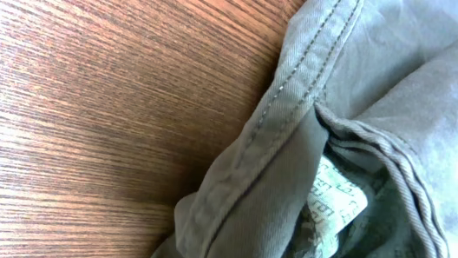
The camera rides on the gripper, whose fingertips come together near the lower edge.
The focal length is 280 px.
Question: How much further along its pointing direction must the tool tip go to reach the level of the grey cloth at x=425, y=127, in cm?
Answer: 5.4 centimeters

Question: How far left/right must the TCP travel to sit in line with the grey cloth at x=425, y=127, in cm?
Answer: right 9.6 centimeters

